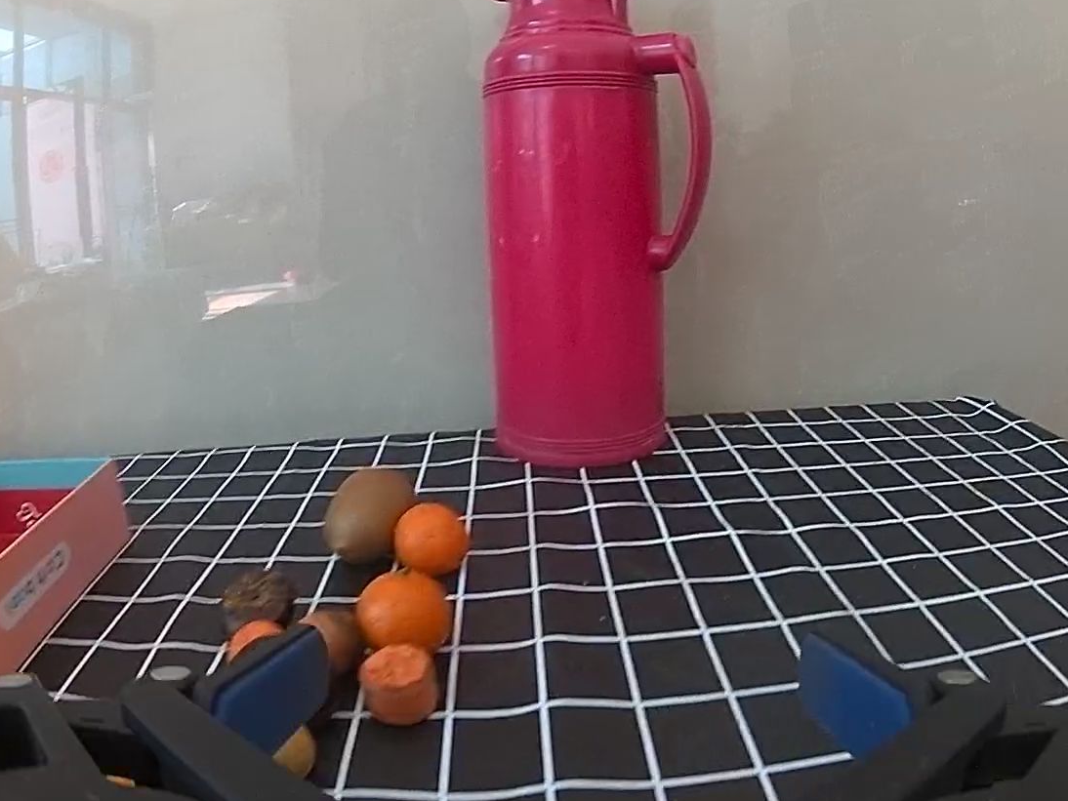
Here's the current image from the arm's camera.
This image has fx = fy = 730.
Query: Scanning sideways across the image, starting from which edge, left or right, would the kiwi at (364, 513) turn up later?
Result: right
Query: Which side should I shove the box at (0, 527) from, left or right, so it slides out of the frame across the more distant side edge?
Result: left
